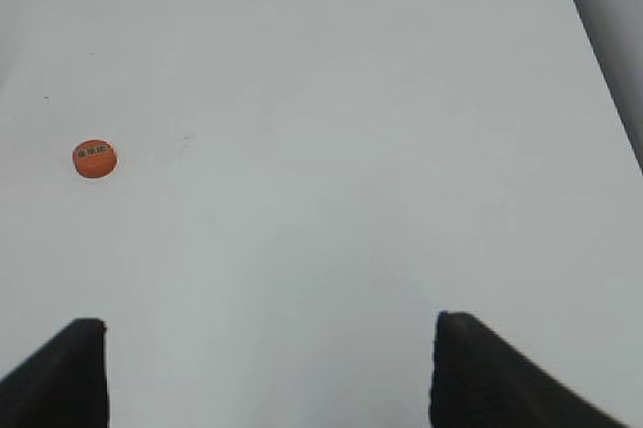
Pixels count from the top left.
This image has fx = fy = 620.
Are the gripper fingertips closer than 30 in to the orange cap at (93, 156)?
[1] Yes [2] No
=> [1] Yes
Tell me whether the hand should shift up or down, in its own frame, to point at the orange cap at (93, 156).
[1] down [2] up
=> [1] down
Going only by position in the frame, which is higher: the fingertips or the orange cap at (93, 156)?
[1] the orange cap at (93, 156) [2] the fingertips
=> [1] the orange cap at (93, 156)
